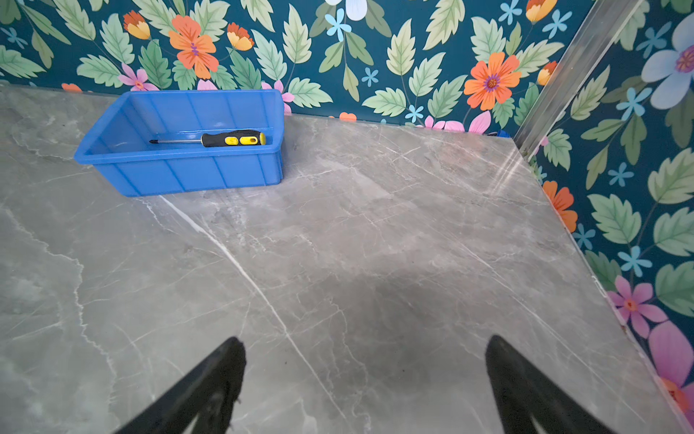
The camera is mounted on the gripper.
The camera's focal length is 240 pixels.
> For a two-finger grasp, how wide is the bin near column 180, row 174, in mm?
137 millimeters
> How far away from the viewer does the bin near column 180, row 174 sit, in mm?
278 millimeters
